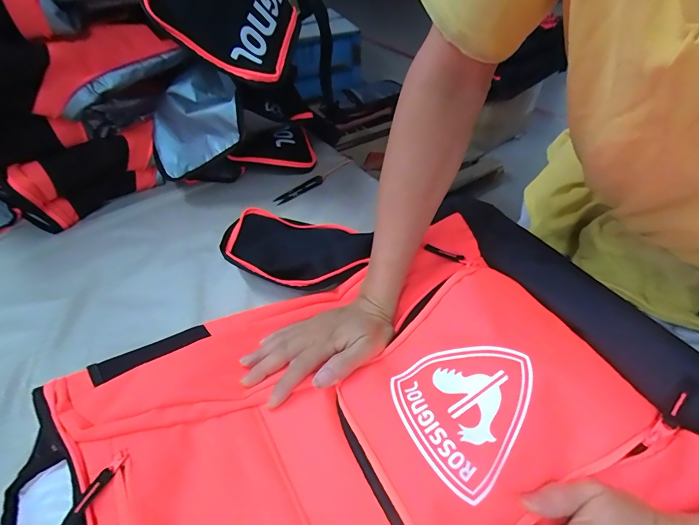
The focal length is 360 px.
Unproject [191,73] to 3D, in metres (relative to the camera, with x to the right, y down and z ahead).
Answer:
(-0.257, -0.307, 0.589)

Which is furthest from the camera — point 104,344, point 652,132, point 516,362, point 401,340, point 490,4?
point 104,344

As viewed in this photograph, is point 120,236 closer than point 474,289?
No

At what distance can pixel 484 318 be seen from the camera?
0.393 m

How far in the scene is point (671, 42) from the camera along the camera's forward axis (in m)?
0.190

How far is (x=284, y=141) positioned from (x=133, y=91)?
250 millimetres

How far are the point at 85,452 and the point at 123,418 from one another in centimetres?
3.6

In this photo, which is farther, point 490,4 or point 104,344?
point 104,344

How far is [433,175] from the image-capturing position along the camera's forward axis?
36.9 cm

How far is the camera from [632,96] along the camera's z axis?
0.235 metres

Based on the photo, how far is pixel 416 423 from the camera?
0.315m

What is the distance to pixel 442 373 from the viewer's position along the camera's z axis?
33.6 cm

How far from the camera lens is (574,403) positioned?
0.337 metres

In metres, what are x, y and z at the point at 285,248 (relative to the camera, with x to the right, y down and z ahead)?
(-0.095, -0.021, 0.537)

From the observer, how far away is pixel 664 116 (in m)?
0.223

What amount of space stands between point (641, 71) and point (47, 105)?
2.170ft

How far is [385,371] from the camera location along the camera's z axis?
377mm

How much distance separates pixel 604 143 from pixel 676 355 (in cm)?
20.7

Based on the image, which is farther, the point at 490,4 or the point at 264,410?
the point at 264,410

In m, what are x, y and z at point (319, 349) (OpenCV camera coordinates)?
(-0.031, 0.091, 0.377)

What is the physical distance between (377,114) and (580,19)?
1.770 metres

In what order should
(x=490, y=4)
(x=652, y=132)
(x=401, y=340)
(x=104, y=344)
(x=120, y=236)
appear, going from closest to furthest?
(x=652, y=132) < (x=490, y=4) < (x=401, y=340) < (x=104, y=344) < (x=120, y=236)

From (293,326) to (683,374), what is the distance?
0.381m
